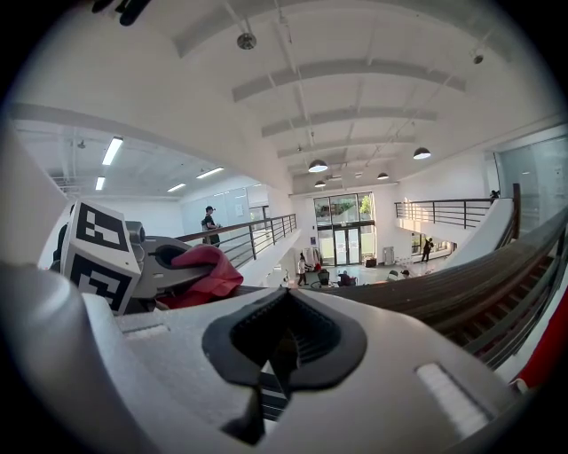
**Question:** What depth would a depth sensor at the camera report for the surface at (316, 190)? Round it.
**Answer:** Its depth is about 739cm.

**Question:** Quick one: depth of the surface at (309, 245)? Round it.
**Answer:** Estimated at 790cm.

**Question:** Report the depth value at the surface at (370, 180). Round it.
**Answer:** Close to 633cm.

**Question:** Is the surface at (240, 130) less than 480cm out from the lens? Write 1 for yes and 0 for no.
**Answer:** 1

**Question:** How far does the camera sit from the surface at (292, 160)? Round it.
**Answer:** Roughly 572cm.

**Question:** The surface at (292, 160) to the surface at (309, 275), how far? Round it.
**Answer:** Roughly 604cm in a straight line.

